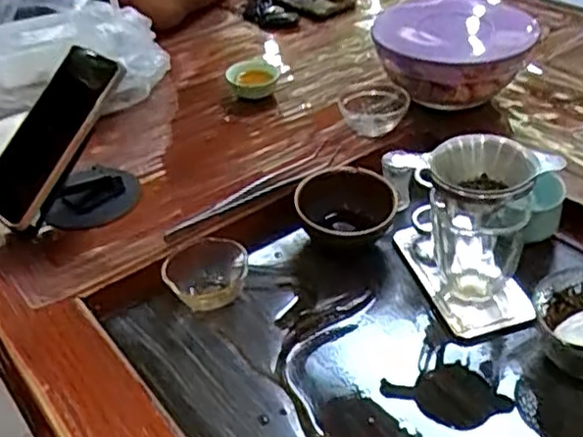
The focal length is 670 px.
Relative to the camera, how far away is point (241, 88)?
74.6 cm

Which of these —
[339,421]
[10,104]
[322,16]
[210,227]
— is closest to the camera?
[339,421]

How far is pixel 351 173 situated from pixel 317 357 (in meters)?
0.183

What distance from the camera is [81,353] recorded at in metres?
0.481

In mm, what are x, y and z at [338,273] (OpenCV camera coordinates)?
(40, 47, 572)

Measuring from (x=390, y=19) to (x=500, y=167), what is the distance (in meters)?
0.318

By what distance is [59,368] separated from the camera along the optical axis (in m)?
0.477

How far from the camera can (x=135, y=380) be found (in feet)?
1.491

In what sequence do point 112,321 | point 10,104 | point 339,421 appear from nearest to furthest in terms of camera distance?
point 339,421 → point 112,321 → point 10,104

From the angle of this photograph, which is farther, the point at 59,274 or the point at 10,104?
the point at 10,104

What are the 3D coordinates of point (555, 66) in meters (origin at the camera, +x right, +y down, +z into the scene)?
(0.309, -0.179, 0.792)

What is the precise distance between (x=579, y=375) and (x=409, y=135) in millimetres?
327

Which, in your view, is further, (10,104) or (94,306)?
(10,104)

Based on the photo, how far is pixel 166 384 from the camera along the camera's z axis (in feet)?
1.607

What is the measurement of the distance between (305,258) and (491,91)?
0.282 metres

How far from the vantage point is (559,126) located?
0.677 m

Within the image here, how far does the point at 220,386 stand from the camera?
0.492 meters

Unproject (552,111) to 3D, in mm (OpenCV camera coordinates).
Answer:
(269, -111, 698)

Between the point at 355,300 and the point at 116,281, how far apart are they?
0.201 meters

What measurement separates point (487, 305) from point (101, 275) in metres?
0.322

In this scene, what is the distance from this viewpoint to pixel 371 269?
1.896ft

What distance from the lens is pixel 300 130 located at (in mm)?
727

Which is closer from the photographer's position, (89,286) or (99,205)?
(89,286)
